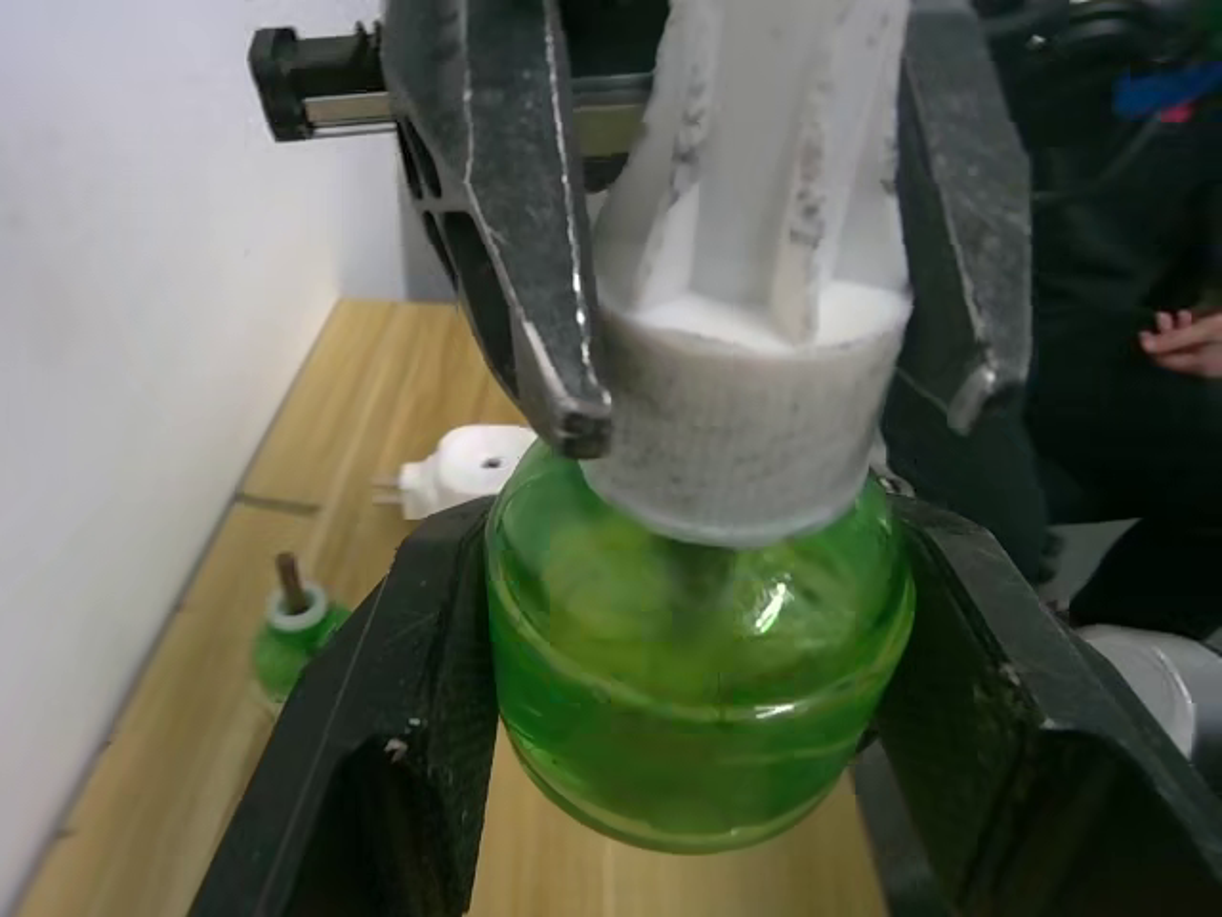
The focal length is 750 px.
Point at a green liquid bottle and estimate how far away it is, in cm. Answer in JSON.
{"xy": [690, 688], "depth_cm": 6.2}
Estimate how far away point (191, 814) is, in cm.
28.4
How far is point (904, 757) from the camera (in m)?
0.072
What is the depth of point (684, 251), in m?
0.055
